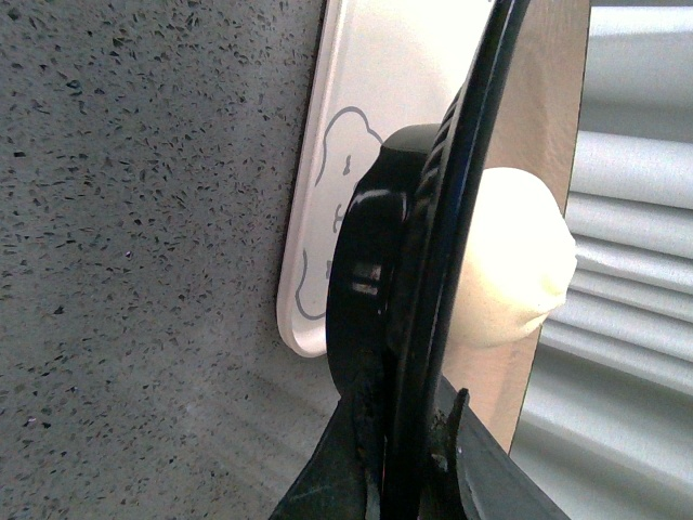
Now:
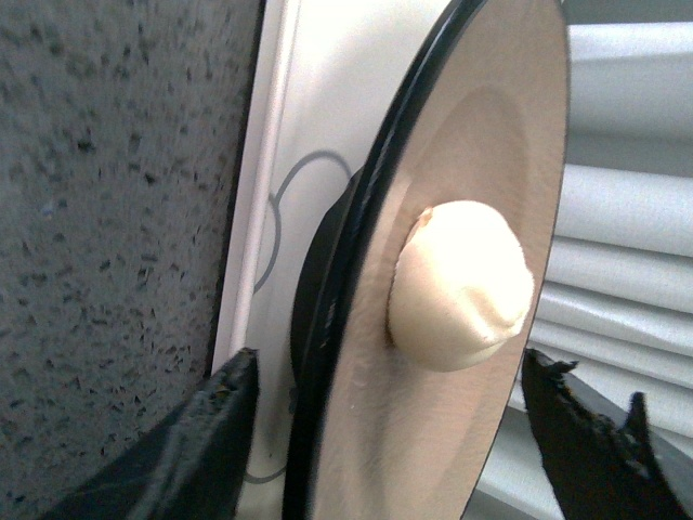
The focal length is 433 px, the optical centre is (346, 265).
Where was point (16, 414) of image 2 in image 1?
[209, 230]
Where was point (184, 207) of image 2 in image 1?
[279, 134]
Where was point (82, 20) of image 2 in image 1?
[246, 37]
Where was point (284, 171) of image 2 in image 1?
[329, 117]
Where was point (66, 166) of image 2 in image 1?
[235, 108]
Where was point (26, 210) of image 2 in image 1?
[220, 129]
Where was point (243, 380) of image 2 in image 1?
on the gripper
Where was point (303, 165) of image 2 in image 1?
[340, 114]
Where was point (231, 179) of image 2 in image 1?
[301, 120]
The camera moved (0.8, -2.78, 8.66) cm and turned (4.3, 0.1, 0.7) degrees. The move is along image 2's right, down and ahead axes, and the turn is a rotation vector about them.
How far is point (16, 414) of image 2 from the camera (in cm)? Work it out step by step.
Match in image 1: (209, 230)
Lens distortion: small
Without the rotation = (209, 230) rotated by (-4.3, -0.1, -0.7) degrees = (208, 264)
Shift in x = 208 - 16 = 192 px
Pixels from centre = 208 - 346 = -138 px
Depth = (focal length * move right - pixels from centre * move ahead) / shift = (433 * 0.8 - (-138) * 8.66) / 192 = (346.4 - (-1195.08)) / 192 = 1541.48 / 192 = 8.0 cm
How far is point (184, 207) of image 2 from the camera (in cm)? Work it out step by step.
Match in image 1: (279, 134)
Lens distortion: small
Without the rotation = (279, 134) rotated by (-4.3, -0.1, -0.7) degrees = (278, 170)
Shift in x = 278 - 184 = 94 px
Pixels from centre = 278 - 346 = -68 px
Depth = (focal length * move right - pixels from centre * move ahead) / shift = (433 * 0.8 - (-68) * 8.66) / 94 = (346.4 - (-588.88)) / 94 = 935.28 / 94 = 9.9 cm
